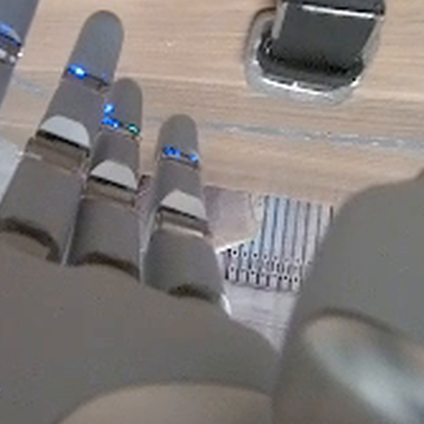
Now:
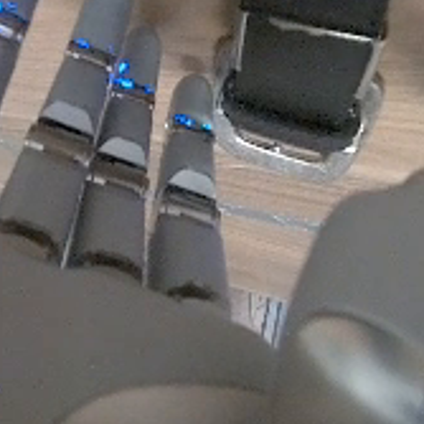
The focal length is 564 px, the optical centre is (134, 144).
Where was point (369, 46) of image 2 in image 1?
[372, 20]
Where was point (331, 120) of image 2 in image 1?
[341, 65]
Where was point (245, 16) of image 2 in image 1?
[284, 4]
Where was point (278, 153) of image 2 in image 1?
[296, 88]
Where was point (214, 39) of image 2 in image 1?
[255, 10]
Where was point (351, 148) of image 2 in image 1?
[355, 82]
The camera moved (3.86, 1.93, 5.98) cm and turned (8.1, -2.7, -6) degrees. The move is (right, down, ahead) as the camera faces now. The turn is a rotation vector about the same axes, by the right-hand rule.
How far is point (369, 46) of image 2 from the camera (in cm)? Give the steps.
In image 1: (372, 20)
Lens distortion: small, but non-square pixels can throw off triangulation
Depth by eye ≈ 13.9 cm
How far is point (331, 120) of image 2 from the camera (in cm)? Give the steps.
In image 1: (341, 65)
Lens distortion: small, but non-square pixels can throw off triangulation
Depth by eye ≈ 17.1 cm
